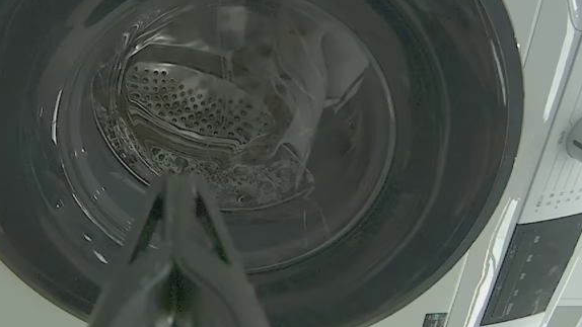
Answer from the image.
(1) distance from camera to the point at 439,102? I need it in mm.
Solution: About 426 mm.
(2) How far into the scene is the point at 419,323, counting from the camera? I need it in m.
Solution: About 0.598 m.
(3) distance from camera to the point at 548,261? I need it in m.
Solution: About 0.586 m.
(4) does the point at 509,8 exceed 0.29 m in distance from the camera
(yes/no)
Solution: Yes.
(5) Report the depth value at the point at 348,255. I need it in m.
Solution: About 0.512 m.
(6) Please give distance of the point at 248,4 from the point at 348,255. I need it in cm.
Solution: About 26.3 cm.
